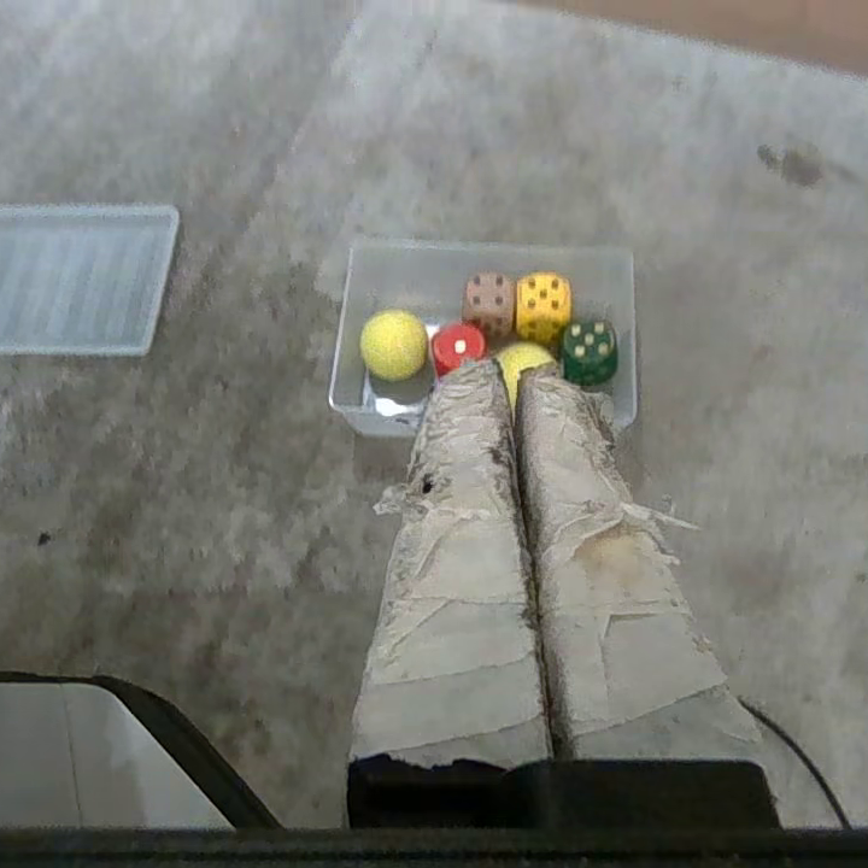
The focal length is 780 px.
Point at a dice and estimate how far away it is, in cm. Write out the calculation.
Pixel: (491, 291)
Opposite edges: (487, 339), (491, 272)
Span in the image = sqrt((491 - 487)**2 + (339 - 272)**2) = 67 px
Real span ~ 6.4 cm
Depth = focal length * real span / span in the image = 780 * 6.4 / 67 = 74.5 cm
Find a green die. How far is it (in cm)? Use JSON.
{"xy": [587, 345], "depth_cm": 71.0}
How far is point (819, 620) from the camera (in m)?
0.660
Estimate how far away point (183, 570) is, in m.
0.711
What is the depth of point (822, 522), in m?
0.691
